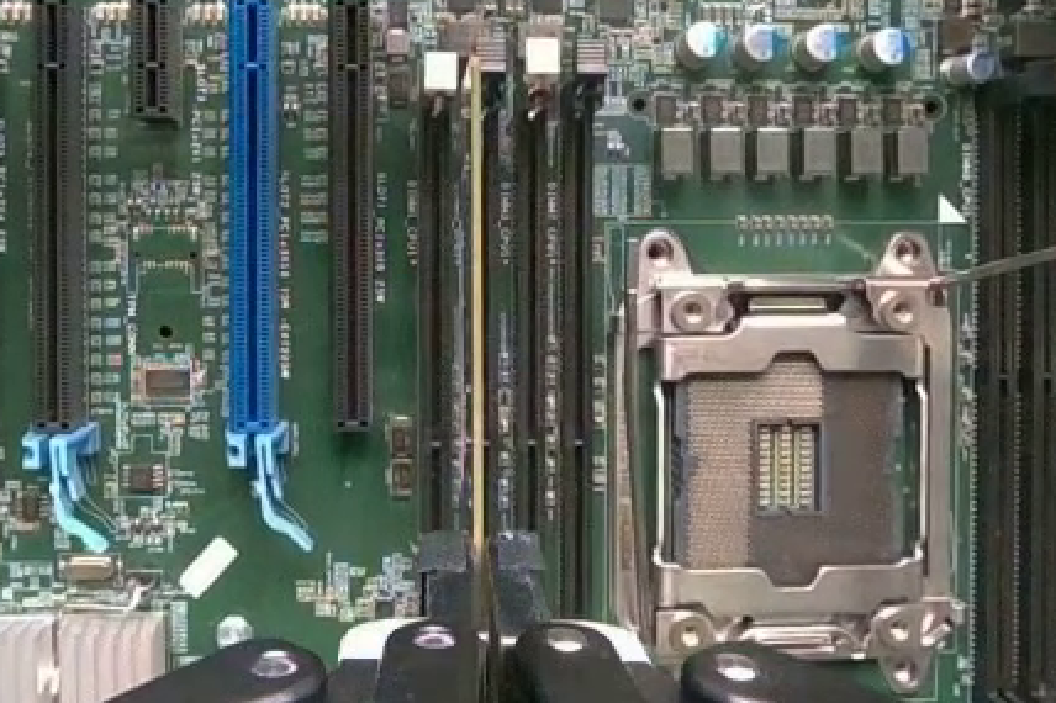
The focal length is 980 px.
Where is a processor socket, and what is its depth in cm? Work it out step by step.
Pixel: (803, 388)
Opposite edges: (655, 466), (951, 456)
Size in the image = sqrt((951 - 655)**2 + (466 - 456)**2) = 296 px
Real size ~ 6.7 cm
Depth = focal length * real size / size in the image = 980 * 6.7 / 296 = 22.2 cm
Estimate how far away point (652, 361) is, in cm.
21.2
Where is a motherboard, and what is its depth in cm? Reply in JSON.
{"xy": [393, 191], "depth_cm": 21.1}
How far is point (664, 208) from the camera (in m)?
0.213
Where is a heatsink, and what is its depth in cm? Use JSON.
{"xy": [25, 672], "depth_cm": 19.8}
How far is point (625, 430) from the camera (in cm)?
21.1
